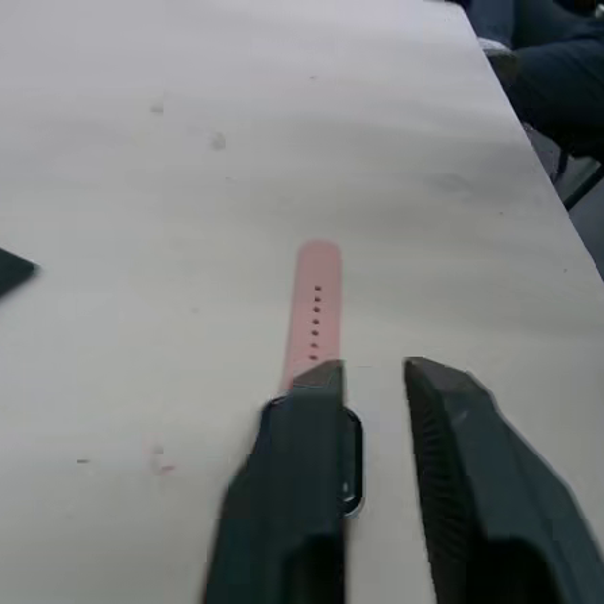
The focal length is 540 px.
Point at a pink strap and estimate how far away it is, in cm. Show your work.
Pixel: (316, 303)
Opposite edges: (293, 314), (340, 320)
Span in the image = √((340 − 293)² + (320 − 314)²) = 47 px
Actual span ≈ 2.0 cm
Distance = focal length × actual span / span in the image = 540 × 2.0 / 47 = 23.0 cm
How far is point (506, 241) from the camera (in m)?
0.281
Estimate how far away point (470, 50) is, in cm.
49.2
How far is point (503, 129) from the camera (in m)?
0.372
